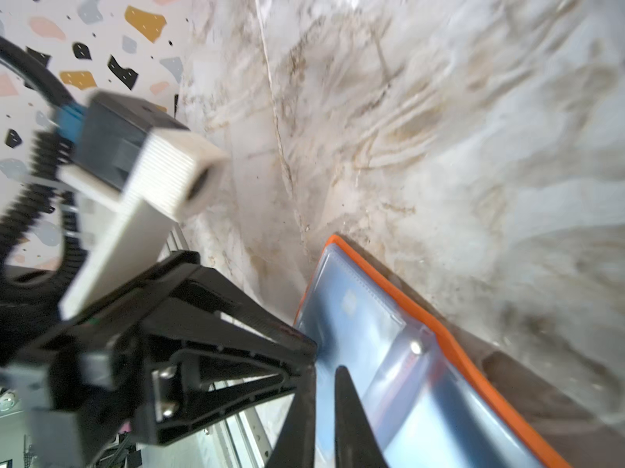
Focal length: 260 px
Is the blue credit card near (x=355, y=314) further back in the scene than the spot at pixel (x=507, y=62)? yes
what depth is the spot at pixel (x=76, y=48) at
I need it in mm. Around 412 mm.
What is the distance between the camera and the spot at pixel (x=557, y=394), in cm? Looks like 8.0 cm.
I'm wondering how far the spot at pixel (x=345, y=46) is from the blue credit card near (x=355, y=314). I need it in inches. It comes to 5.7 in.
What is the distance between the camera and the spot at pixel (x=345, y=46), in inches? It's about 6.1 in away.
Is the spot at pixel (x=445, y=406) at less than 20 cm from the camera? yes
